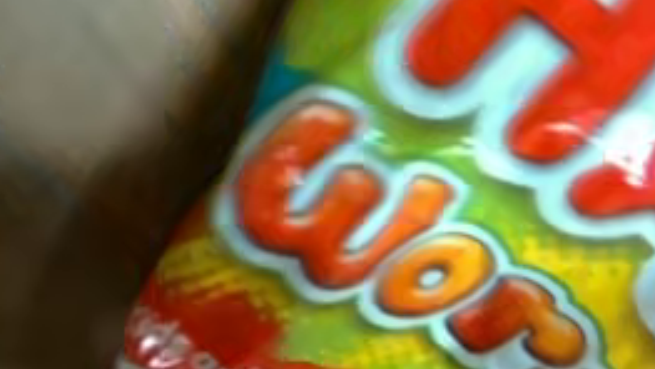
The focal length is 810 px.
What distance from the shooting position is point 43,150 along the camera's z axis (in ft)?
0.27

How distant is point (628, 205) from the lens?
4.32 inches

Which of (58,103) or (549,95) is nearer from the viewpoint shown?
(58,103)

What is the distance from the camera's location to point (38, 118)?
80 mm

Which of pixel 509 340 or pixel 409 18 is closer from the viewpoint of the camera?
pixel 409 18

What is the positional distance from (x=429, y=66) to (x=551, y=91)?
16 millimetres

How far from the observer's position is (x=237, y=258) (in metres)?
0.09

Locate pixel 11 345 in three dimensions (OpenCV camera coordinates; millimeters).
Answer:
(-37, 19, 90)

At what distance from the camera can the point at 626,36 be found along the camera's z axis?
0.10 m

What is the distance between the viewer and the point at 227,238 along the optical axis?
9.2 cm

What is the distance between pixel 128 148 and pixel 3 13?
0.02m

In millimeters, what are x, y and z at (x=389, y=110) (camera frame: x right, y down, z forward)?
(6, -8, 94)

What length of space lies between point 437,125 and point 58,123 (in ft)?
0.14

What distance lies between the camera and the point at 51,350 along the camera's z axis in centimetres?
9.2

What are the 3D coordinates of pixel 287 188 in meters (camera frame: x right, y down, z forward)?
(-0.005, 0.000, 0.093)

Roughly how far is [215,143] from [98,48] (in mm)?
18

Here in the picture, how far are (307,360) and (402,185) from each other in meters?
0.03

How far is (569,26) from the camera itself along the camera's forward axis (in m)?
0.10

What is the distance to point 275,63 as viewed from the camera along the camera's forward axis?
90 mm

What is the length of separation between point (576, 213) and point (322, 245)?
33 millimetres
